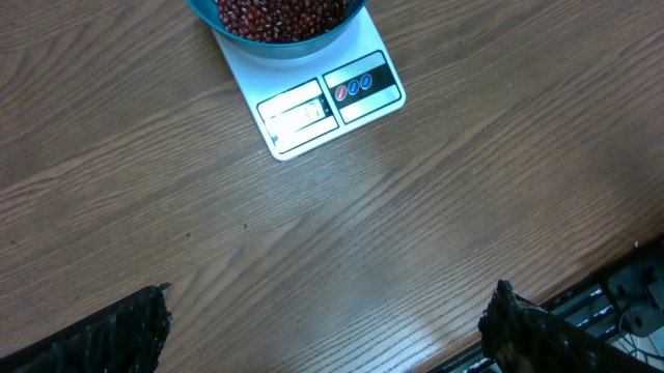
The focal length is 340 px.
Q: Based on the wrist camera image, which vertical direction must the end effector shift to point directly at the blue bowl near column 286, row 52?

Up.

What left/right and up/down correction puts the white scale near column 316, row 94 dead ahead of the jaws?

16 mm left, 7 mm up.

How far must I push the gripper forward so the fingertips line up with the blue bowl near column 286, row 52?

235 mm.

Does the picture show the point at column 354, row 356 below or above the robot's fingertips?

Below.

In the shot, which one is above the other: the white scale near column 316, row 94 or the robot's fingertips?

The white scale near column 316, row 94.

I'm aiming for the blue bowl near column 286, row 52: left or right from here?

Left.

